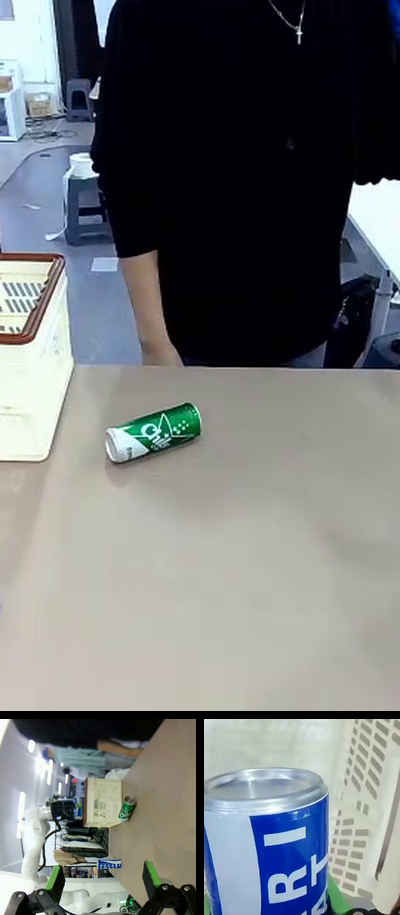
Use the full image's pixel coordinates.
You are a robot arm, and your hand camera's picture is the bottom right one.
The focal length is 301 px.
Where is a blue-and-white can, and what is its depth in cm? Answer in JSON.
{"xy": [263, 869], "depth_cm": 9.4}
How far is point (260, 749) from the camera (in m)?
0.36
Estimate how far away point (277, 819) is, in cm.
9.0
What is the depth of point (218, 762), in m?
0.36
